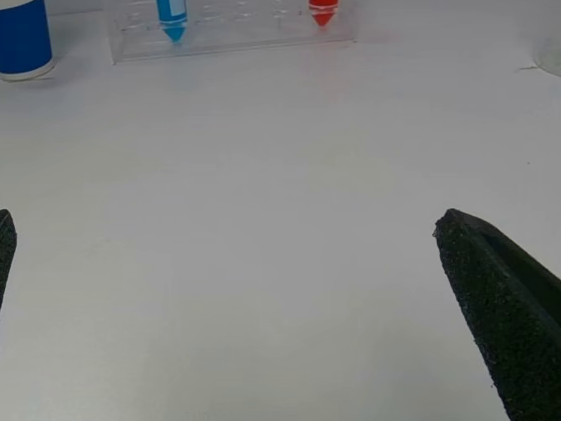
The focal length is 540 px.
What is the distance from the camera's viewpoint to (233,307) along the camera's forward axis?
0.283 meters

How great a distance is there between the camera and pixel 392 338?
0.887 ft

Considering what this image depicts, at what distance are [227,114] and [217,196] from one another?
4.41 inches

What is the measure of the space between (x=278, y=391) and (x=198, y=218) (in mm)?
133

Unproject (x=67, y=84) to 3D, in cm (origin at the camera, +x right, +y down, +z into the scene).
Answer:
(-20.7, -12.4, 50.3)

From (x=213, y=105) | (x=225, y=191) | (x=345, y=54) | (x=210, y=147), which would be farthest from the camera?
(x=345, y=54)

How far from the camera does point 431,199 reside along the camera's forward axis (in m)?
0.357

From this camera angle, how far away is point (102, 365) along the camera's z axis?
251mm

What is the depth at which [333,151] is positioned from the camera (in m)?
0.401

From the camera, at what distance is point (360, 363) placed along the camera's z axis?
10.17 inches

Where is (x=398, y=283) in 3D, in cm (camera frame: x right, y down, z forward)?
(6.1, 3.9, 29.9)

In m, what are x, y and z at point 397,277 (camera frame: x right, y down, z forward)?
(0.061, 0.036, 0.302)

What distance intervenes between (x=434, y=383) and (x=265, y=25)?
0.423m

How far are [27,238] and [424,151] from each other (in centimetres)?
27.7

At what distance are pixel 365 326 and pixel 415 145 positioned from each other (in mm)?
175

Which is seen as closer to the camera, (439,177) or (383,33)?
(439,177)

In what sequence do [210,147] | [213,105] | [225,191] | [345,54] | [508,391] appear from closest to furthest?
1. [508,391]
2. [225,191]
3. [210,147]
4. [213,105]
5. [345,54]

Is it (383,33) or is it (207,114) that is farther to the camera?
(383,33)

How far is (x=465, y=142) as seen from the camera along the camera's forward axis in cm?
40.8

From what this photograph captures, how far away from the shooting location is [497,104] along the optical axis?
45.2cm

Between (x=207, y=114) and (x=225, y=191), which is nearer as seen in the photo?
(x=225, y=191)

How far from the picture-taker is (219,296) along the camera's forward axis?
0.289 m

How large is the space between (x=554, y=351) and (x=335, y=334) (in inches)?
7.42
